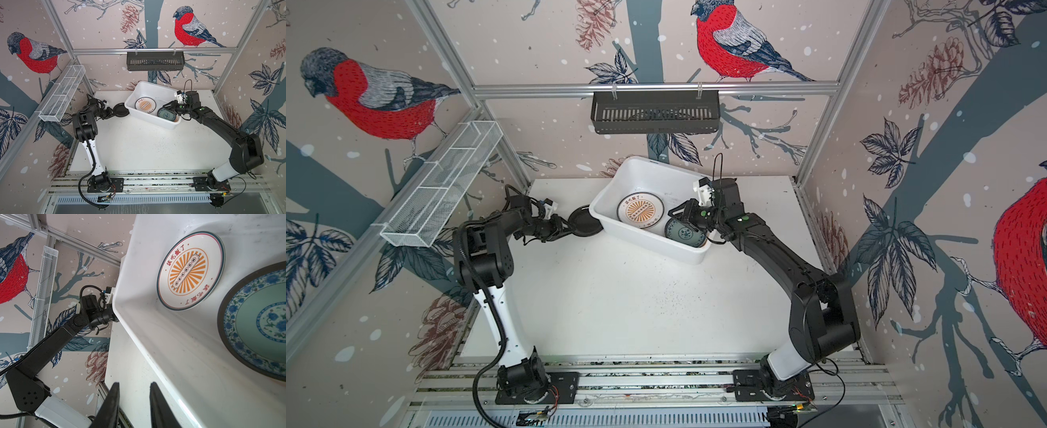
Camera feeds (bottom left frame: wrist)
[INFO] Aim at the orange-sunburst white plate at (189,271) image vertical direction: up
[INFO] fingertip approach distance the teal-patterned plate at (269,324): 9.3 cm
[INFO] the teal-patterned plate at (269,324) L/R of the gripper: right
[INFO] sideways alignment to the orange-sunburst white plate at (189,271): right by 14.2 cm
